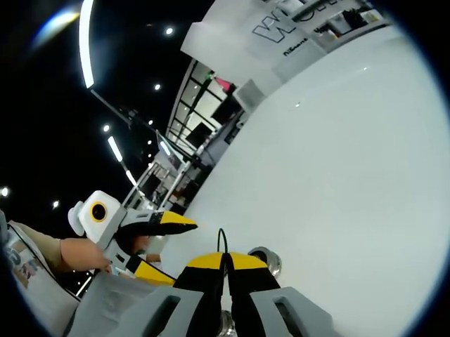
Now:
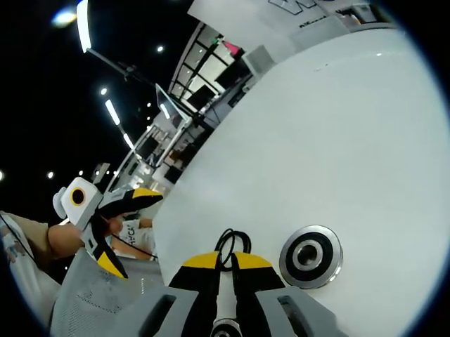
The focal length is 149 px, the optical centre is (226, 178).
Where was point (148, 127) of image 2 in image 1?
[150, 164]
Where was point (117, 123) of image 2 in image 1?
[120, 160]
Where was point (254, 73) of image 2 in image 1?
[245, 109]
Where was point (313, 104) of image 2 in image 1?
[283, 149]
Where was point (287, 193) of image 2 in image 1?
[254, 227]
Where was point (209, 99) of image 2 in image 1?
[207, 136]
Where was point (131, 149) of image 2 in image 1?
[133, 186]
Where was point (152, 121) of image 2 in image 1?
[154, 158]
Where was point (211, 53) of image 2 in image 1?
[206, 89]
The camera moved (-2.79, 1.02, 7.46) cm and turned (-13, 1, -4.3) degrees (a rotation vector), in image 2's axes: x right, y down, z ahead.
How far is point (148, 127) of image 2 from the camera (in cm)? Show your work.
Match in image 1: (150, 164)
Lens distortion: too large to triangulate
Depth by eye: about 405.1 cm
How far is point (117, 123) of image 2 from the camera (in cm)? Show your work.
Match in image 1: (120, 160)
Lens distortion: too large to triangulate
Depth by eye: about 241.9 cm
